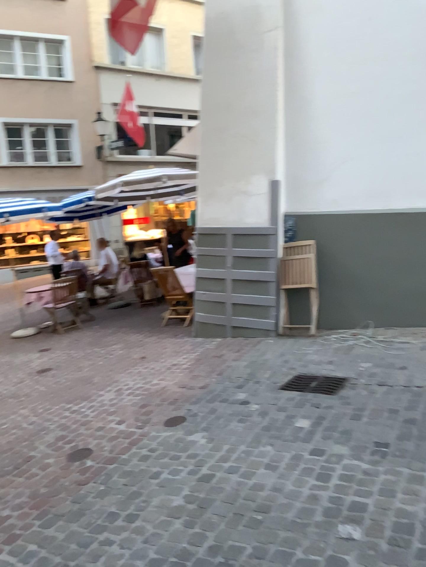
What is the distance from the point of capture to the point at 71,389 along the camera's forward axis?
4.60 meters

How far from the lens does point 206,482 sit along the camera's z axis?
8.55 feet

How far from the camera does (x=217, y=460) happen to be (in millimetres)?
2830

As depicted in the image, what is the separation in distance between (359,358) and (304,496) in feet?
6.88

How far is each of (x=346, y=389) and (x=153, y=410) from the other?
1.52 m

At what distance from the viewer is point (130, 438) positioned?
333 cm

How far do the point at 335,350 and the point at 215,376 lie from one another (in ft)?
3.95

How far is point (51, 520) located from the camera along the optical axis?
2.50 metres

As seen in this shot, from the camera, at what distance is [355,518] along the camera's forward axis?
213 centimetres

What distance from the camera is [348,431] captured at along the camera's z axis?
2928 millimetres

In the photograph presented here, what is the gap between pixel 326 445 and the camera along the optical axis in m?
2.81

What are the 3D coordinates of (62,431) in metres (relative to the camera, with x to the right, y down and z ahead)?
(-1.15, 1.19, 3.64)

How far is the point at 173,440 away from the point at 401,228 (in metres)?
3.12

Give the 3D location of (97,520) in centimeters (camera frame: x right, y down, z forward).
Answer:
(-59, 125, 243)

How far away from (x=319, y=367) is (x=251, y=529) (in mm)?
2176

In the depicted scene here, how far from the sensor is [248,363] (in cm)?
456

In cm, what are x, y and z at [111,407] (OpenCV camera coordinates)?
(-85, 110, 398)
